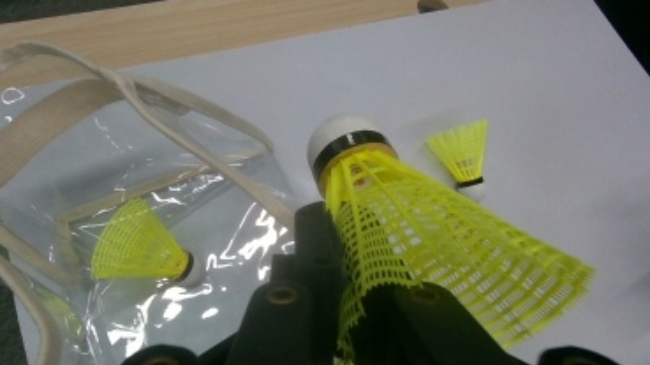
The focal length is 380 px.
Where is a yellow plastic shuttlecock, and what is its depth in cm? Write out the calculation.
Location: (140, 251)
Endpoints: (146, 278), (152, 209)
Apparent size = sqrt((152 - 146)^2 + (278 - 209)^2) = 69 px
Physical size ≈ 5.3 cm
Depth = focal length * physical size / apparent size = 380 * 5.3 / 69 = 29.2 cm
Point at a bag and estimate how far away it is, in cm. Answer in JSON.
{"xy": [103, 141], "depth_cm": 36.1}
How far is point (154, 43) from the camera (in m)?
0.427
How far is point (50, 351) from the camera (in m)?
0.140
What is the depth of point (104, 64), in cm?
40.6
